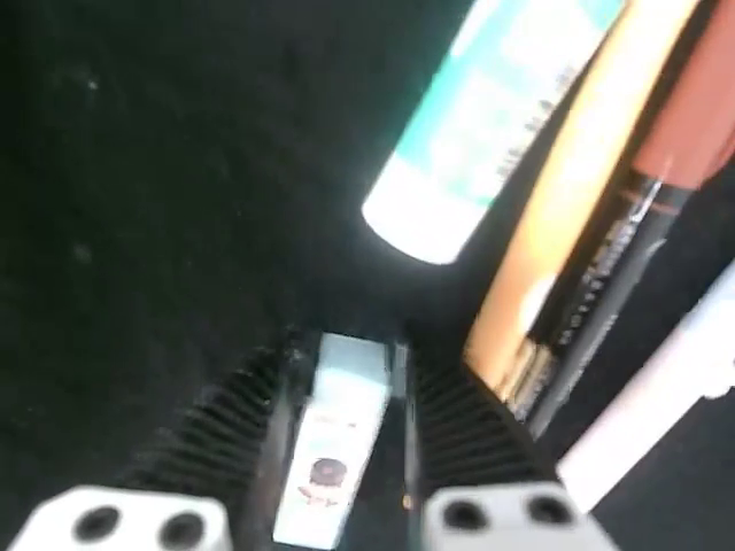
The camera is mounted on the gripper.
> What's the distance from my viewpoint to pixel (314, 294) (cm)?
11.6 centimeters
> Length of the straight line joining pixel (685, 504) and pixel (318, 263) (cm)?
12.2 centimeters
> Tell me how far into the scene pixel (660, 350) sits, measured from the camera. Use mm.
118 millimeters
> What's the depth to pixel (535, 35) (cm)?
7.7 centimeters
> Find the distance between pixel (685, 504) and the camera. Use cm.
14.3 centimeters
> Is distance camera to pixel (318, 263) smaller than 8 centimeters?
no
